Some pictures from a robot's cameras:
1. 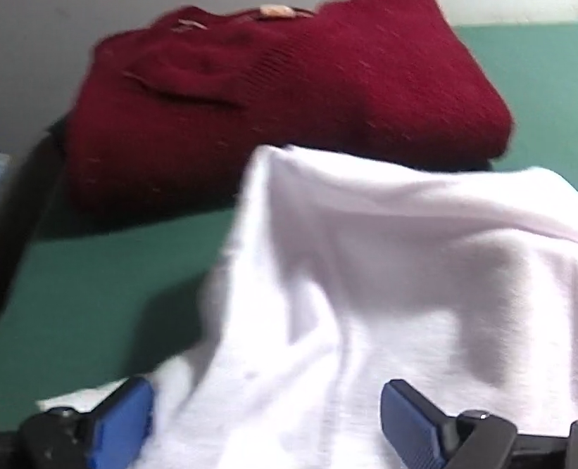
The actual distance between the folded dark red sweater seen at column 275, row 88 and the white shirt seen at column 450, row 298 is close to 149mm.
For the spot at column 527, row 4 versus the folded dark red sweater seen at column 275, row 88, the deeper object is the spot at column 527, row 4.
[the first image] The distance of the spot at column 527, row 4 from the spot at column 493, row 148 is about 267mm.
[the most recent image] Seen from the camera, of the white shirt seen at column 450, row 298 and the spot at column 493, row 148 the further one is the spot at column 493, row 148.
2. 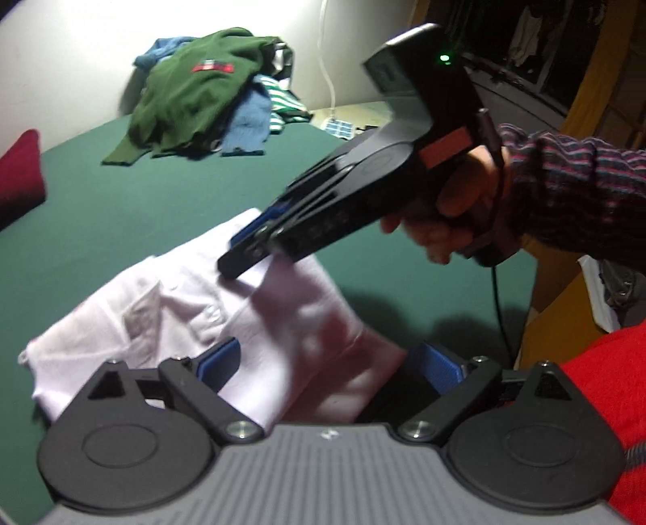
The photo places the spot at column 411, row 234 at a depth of 203mm.
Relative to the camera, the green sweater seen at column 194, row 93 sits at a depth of 373mm.
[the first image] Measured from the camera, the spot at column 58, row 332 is 255mm away.
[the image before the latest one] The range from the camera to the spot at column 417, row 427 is 114mm.
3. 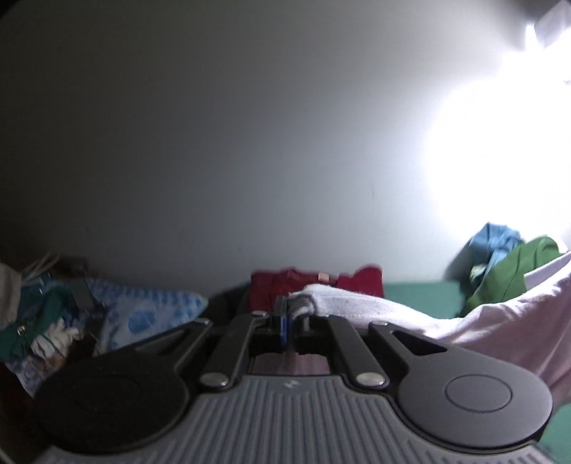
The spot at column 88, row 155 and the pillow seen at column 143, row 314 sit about 452mm from each other.
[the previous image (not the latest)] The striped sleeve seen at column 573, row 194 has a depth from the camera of 171mm.
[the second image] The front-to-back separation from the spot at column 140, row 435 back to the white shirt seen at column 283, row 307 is 158mm.
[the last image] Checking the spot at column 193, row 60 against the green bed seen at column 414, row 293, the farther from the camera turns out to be the green bed seen at column 414, row 293.
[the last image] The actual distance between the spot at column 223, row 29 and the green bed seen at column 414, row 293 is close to 716mm.
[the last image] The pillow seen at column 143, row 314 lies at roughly 537mm from the camera.
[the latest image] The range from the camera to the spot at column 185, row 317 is 548mm.
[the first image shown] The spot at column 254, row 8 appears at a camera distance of 407mm.
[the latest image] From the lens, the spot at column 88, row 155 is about 542mm away.
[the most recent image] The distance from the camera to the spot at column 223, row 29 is 399mm.
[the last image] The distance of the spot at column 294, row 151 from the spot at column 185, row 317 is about 430mm.
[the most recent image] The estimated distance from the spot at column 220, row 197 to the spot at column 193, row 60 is 312mm.
